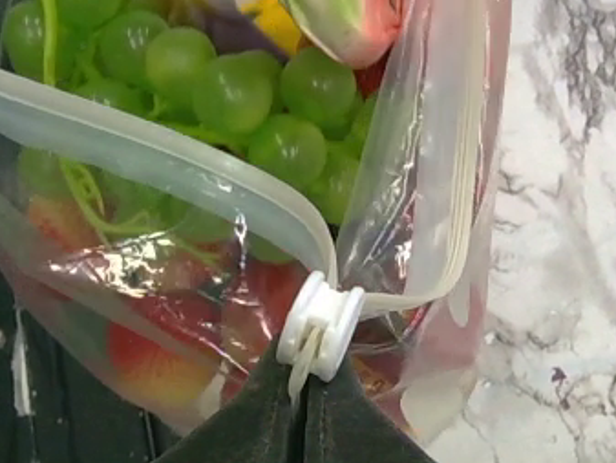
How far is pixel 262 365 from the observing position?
122 mm

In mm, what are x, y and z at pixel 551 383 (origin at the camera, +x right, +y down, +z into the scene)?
(144, 90, 414)

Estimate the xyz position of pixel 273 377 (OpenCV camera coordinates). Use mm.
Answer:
(-6, 23, 115)

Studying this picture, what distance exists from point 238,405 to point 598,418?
36.1 centimetres

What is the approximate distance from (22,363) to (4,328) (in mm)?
25

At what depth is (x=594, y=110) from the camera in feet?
1.600

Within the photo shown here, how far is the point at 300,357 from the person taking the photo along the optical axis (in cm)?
11.2

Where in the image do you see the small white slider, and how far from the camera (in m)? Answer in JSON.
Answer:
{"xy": [318, 332], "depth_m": 0.112}

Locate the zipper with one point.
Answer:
(81, 125)

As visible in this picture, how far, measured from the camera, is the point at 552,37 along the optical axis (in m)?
0.513

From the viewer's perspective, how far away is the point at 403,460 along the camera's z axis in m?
0.081

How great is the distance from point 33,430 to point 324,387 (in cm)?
34.7

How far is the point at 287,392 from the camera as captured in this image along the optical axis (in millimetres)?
112

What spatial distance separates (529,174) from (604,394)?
0.148 m

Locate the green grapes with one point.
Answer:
(225, 70)

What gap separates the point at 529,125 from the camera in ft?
1.586

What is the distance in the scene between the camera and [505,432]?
1.324 ft
